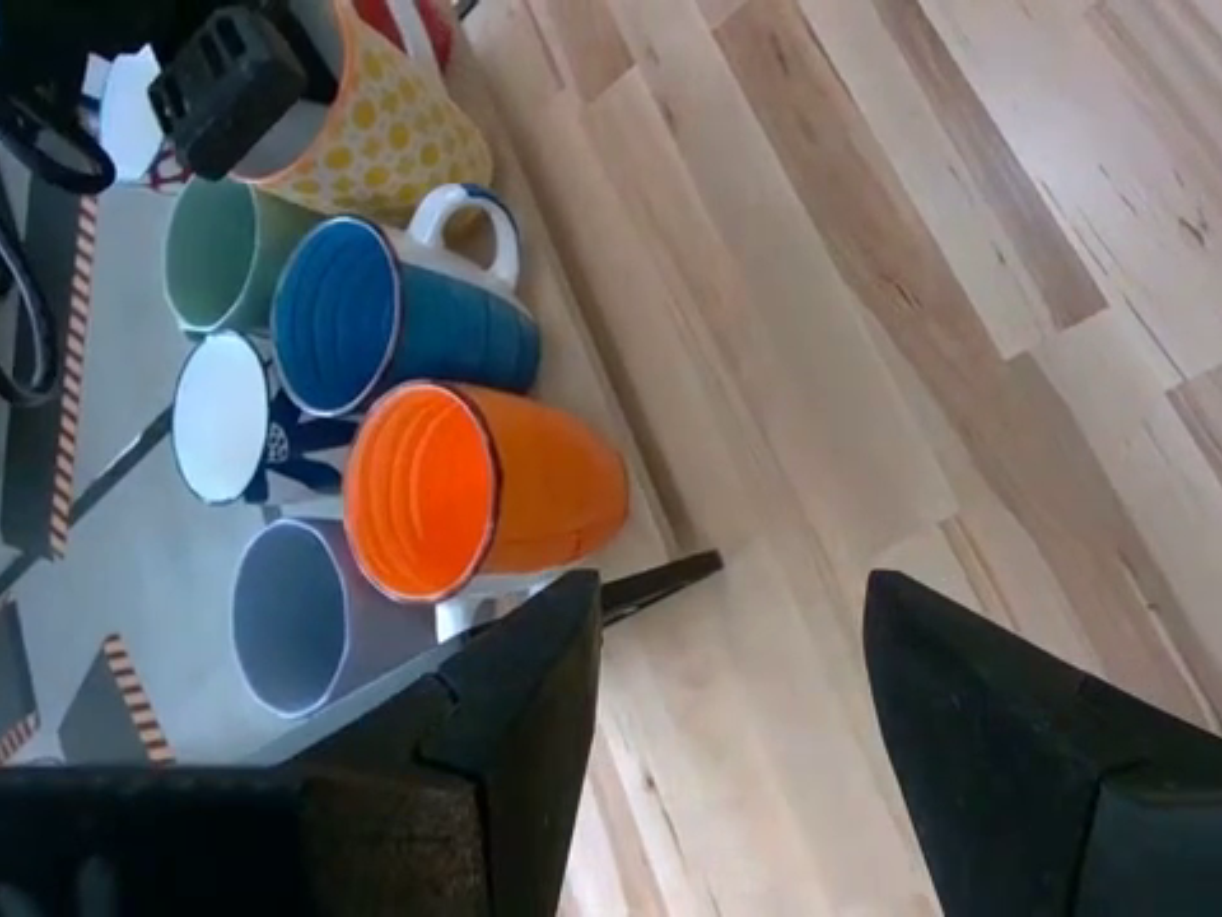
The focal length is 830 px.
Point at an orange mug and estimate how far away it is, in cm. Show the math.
Location: (441, 482)
Edges: (344, 492), (627, 492)
Span in the image = 627 - 344 = 283 px
True span ≈ 12.0 cm
Depth = focal length * true span / span in the image = 830 * 12.0 / 283 = 35.2 cm
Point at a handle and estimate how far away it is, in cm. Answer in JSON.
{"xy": [451, 199], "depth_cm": 35.1}
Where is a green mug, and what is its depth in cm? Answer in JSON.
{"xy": [238, 230], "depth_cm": 42.8}
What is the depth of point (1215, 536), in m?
0.30
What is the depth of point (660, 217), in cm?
43.9
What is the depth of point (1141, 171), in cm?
31.9
